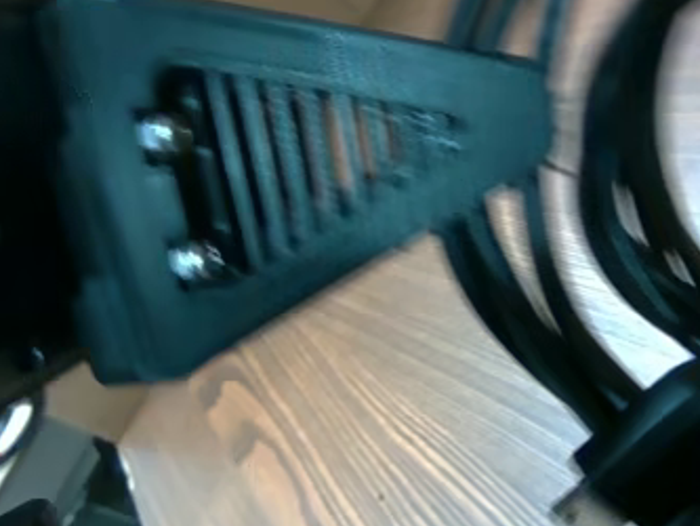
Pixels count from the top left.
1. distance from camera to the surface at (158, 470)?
around 78.9 centimetres
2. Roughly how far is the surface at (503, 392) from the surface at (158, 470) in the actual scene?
around 50.7 centimetres
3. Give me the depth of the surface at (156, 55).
around 10.6 centimetres
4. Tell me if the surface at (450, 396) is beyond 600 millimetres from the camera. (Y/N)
N
